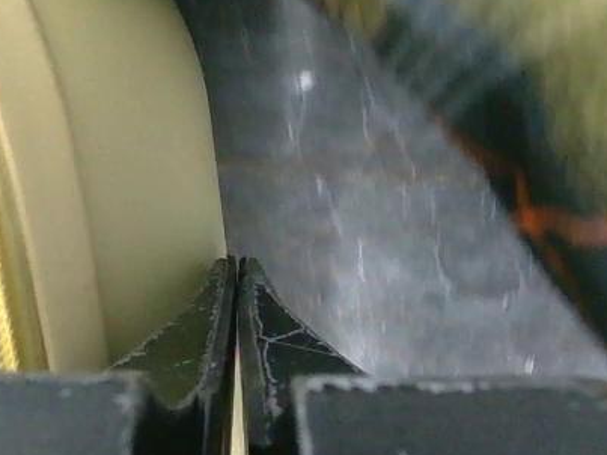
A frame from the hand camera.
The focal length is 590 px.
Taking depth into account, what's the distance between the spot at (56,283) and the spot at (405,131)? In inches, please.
4.6 inches
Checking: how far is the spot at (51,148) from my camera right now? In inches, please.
3.6 inches
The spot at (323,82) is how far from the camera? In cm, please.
18.0 centimetres
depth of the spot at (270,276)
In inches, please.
8.2 inches
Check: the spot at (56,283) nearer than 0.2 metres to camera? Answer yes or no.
Yes
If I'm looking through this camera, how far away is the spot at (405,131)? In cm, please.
17.6 centimetres
